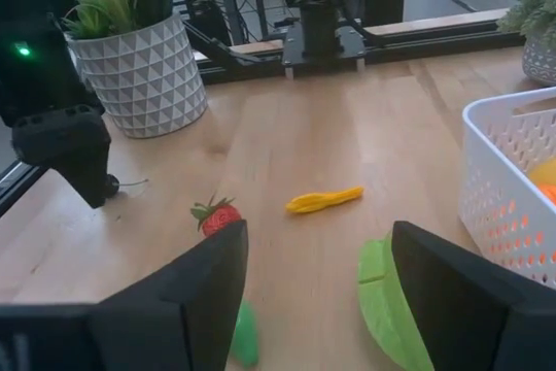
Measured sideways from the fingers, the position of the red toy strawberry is 7.1 centimetres to the left.
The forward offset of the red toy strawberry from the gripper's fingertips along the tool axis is 13.6 centimetres.
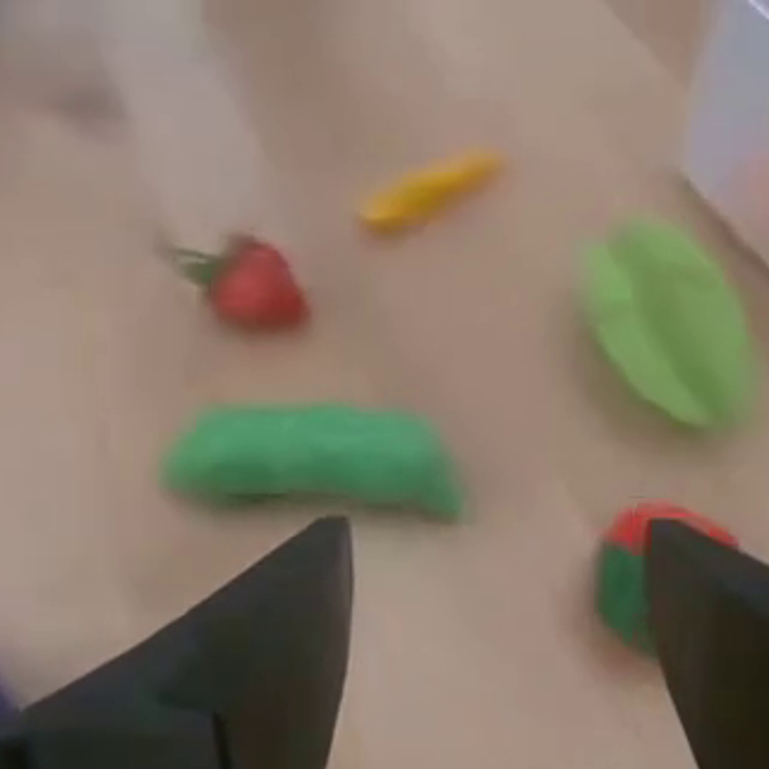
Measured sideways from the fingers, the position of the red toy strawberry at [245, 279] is 7.7 centimetres to the left.
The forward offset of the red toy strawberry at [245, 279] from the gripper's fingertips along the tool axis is 16.9 centimetres.
